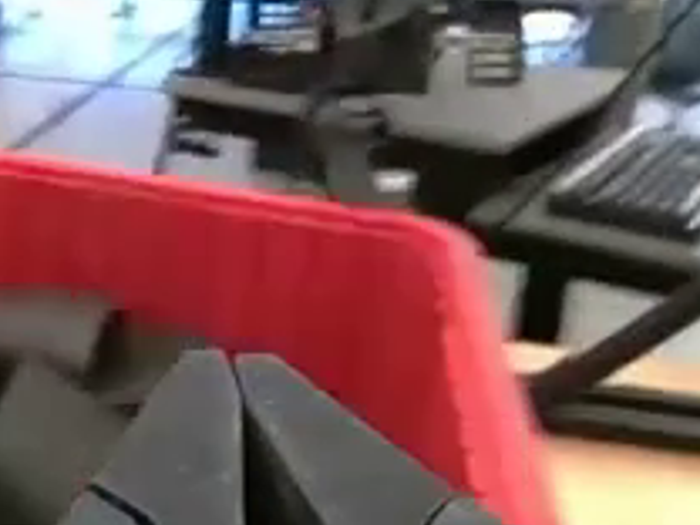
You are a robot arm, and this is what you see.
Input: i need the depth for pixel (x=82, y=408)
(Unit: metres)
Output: around 0.555 metres
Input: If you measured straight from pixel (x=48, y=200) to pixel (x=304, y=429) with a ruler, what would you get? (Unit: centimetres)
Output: around 62.2 centimetres
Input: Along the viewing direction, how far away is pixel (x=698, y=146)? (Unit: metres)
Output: around 1.580 metres
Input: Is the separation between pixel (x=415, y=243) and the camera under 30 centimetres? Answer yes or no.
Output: no
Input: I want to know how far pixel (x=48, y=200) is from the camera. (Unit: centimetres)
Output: around 67.9 centimetres
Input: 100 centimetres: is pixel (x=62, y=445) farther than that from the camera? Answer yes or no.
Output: no
